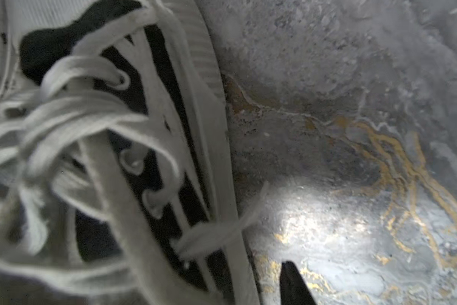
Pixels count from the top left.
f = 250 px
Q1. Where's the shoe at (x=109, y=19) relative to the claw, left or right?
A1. left

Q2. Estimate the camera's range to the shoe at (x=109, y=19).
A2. 10 centimeters

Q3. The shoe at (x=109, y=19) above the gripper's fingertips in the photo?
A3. yes

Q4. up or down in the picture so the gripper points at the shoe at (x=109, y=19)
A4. up

